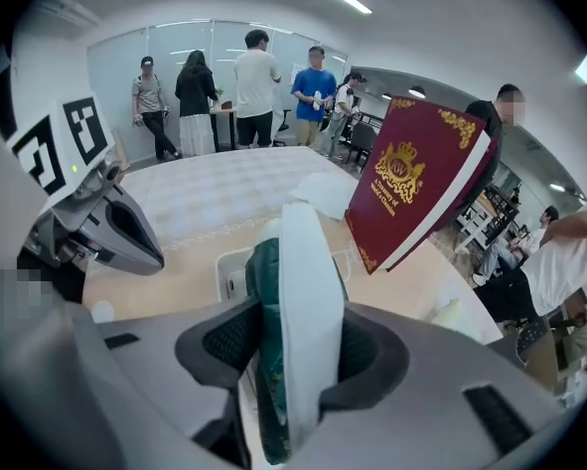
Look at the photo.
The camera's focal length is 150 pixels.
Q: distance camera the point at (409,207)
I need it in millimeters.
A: Estimated at 171 millimeters.
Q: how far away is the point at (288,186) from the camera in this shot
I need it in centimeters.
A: About 40.6 centimeters from the camera.
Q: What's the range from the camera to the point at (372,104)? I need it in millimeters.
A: I'd say 3161 millimeters.
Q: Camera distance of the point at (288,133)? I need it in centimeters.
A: Depth: 306.6 centimeters.
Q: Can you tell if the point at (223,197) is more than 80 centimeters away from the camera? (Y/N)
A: N
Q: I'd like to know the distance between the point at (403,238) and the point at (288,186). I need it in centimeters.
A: Best guess: 31.4 centimeters.
